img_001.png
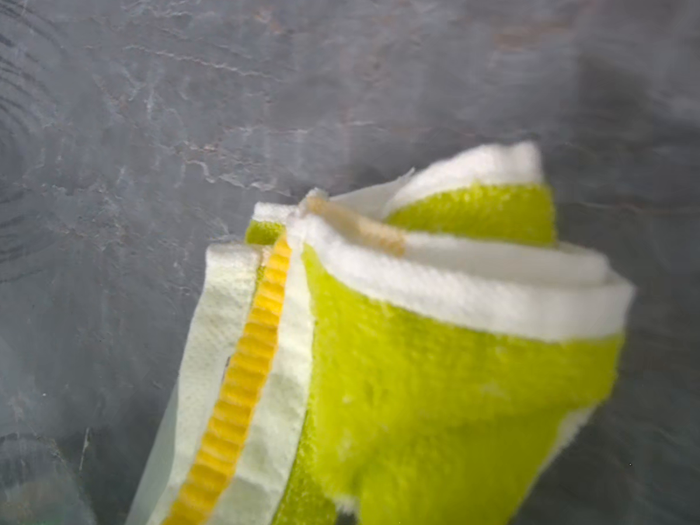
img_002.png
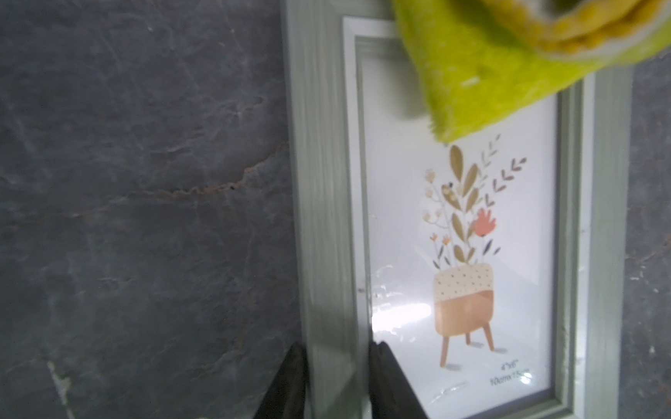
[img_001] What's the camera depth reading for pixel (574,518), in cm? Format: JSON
{"answer_cm": 9.4}

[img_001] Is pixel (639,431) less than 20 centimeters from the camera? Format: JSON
{"answer": true}

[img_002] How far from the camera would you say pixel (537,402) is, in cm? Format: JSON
{"answer_cm": 12.1}

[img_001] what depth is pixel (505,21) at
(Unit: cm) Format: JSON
{"answer_cm": 10.5}

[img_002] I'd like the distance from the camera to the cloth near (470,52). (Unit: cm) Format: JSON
{"answer_cm": 7.4}

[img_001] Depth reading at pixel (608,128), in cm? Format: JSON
{"answer_cm": 8.9}

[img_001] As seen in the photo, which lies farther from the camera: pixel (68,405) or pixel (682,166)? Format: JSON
{"answer": "pixel (68,405)"}

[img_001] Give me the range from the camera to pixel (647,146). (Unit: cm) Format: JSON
{"answer_cm": 8.4}

